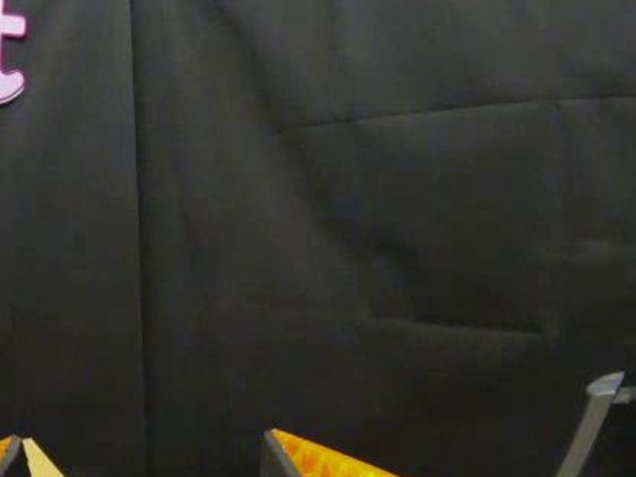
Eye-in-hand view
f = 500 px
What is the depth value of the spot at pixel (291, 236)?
92.2 centimeters
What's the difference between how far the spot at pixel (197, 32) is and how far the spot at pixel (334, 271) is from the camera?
16.5 centimeters
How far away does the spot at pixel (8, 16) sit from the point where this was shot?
83.5 centimeters
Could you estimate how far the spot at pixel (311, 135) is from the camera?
87.6 centimeters
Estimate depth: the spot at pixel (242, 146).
98.3 centimeters
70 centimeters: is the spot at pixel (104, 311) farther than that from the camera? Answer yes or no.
yes
